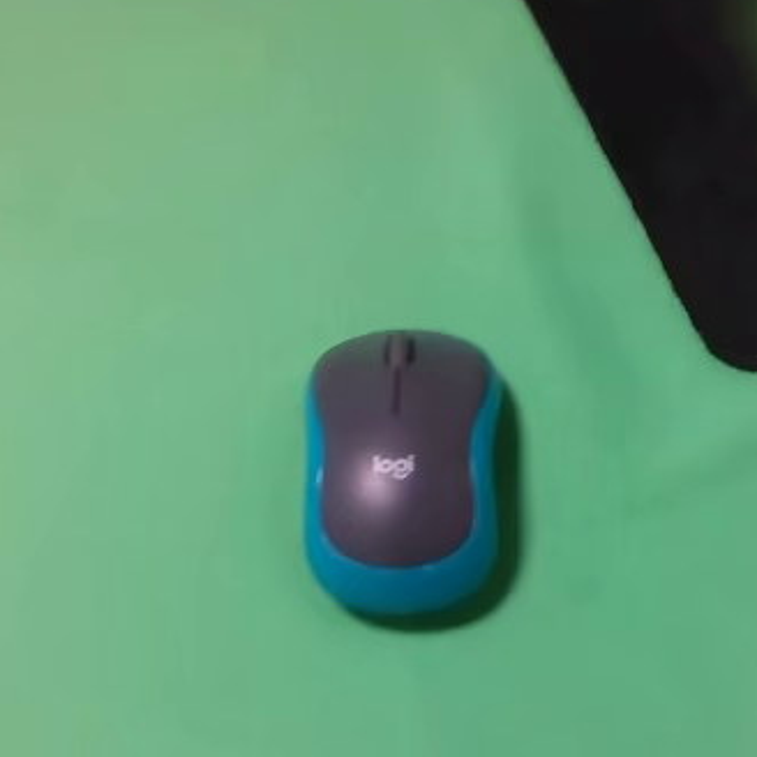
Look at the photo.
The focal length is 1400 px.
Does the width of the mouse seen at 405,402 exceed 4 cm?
yep

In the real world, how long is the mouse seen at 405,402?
around 9 cm

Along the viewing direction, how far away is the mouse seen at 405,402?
Roughly 40 cm from the viewpoint.

